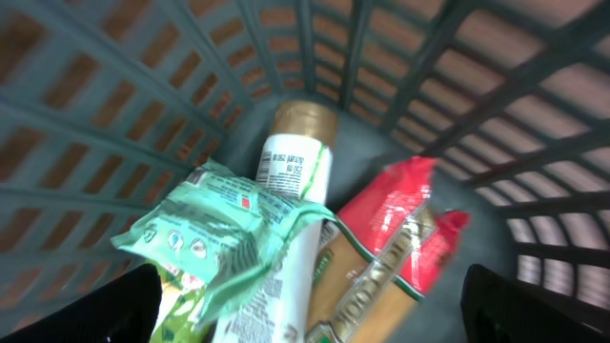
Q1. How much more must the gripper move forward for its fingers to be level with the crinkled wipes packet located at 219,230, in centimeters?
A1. 6.2

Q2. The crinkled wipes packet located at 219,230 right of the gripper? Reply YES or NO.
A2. NO

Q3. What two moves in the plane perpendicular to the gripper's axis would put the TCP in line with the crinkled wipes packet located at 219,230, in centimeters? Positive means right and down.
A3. (-4.5, 2.7)

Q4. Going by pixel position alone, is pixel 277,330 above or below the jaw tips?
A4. below

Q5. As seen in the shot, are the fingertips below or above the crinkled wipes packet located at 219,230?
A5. below

